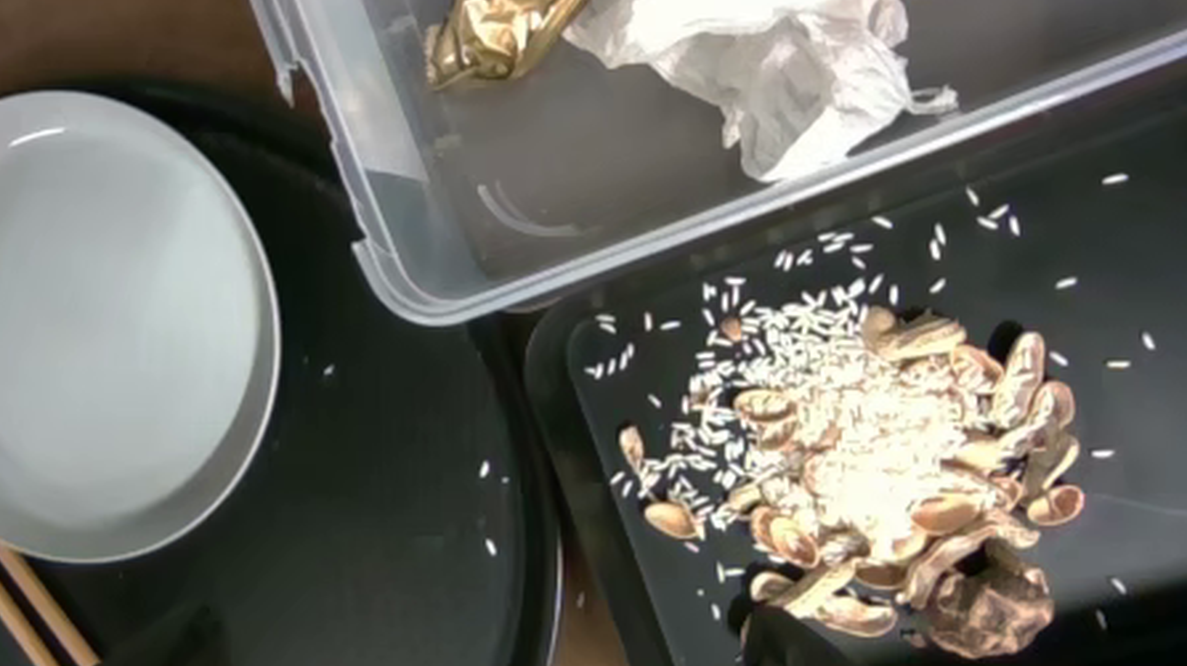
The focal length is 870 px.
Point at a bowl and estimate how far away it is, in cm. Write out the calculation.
Pixel: (70, 309)
Edges: (69, 94), (69, 561)
Span in pixels = 561 - 94 = 467 px
True span ≈ 18.9 cm
Distance = focal length * true span / span in pixels = 870 * 18.9 / 467 = 35.2 cm
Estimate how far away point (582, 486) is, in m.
0.318
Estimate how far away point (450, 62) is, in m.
0.302
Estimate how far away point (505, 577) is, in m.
0.330
